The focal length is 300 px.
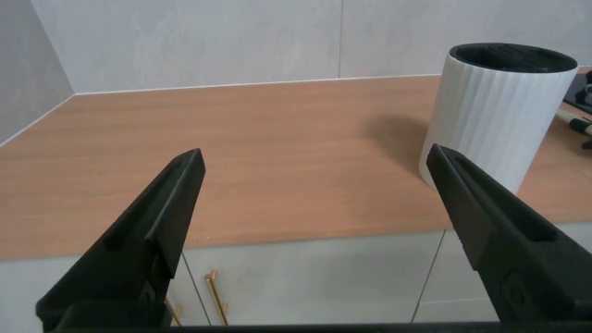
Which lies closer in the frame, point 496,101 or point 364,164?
point 496,101

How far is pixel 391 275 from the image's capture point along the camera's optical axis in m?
0.49

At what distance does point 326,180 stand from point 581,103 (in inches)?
26.44

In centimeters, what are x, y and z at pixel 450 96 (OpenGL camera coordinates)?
(20.2, 9.5, -38.9)

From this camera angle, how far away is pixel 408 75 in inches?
34.83

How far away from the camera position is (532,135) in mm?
361

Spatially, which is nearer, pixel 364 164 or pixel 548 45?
pixel 364 164

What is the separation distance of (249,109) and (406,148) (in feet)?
1.20

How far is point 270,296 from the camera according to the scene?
1.639ft

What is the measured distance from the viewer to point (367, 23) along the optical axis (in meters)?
0.79

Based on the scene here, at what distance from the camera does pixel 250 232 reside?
403 mm

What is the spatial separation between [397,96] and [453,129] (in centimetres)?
38.5

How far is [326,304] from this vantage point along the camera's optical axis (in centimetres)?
53.9

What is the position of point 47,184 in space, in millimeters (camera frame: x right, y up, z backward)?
(-418, -25, -503)

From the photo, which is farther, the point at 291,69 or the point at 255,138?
the point at 291,69

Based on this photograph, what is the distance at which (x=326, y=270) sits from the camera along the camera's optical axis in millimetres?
464

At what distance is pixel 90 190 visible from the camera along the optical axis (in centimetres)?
48.8

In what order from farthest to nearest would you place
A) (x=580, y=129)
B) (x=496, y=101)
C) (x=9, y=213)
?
(x=580, y=129), (x=9, y=213), (x=496, y=101)

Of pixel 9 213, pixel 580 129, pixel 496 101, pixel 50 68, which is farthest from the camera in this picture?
pixel 50 68

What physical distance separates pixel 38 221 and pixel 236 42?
1.923 ft

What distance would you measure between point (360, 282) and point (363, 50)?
0.62 metres

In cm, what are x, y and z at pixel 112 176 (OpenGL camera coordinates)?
(-31.5, -1.1, -51.5)

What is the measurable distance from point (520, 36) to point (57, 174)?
118.0cm
